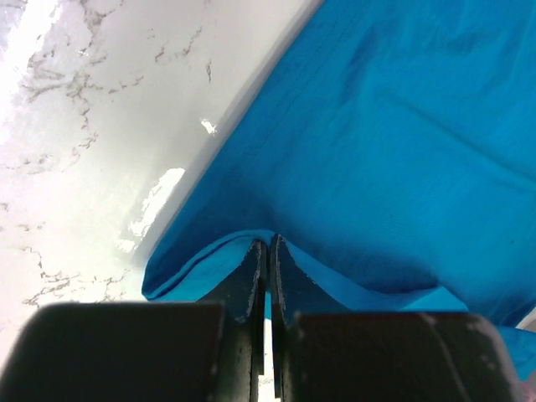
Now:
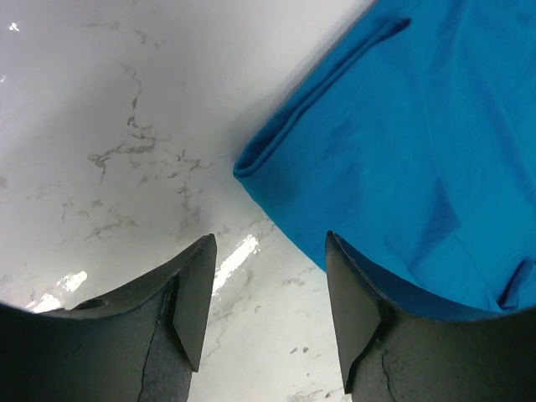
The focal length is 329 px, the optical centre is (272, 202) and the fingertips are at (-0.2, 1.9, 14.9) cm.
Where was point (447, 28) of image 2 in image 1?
[347, 99]
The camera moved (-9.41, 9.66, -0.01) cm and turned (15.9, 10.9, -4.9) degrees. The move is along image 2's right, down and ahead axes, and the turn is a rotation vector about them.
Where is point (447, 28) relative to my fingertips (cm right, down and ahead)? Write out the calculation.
Match in image 1: (347, 99)
Lens distortion: small
With the camera's turn undone = (347, 99) rotated by (-15.9, -10.9, 4.9) degrees = (285, 199)
Parallax in y = 199 - 28 = 171 px
Pixels from centre = 199 - 202 = -3 px
Depth = (focal length * move down - pixels from centre * move ahead) / parallax = (329 * 9.66 - (-3) * (-0.01)) / 171 = (3178.14 - 0.03) / 171 = 3178.11 / 171 = 18.6 cm
Right of the camera: about 10.1 cm
Down from the camera: about -10.0 cm
Offset = (right, down, depth) - fingertips = (10.1, -10.0, 18.6) - (-0.2, 1.9, 14.9) = (10.3, -11.9, 3.7) cm
Is that point where the fingertips would close? no
